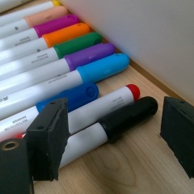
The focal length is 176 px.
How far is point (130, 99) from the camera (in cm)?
13.2
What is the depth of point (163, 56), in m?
0.124
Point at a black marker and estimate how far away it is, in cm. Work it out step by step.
Location: (119, 121)
Edge pixels: (100, 118), (112, 141)
Apparent size = sqrt((112 - 100)**2 + (141 - 118)**2) = 26 px
Physical size ~ 1.7 cm
Distance from the camera = focal length * physical size / apparent size = 176 * 1.7 / 26 = 11.5 cm
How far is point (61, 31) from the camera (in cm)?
16.7
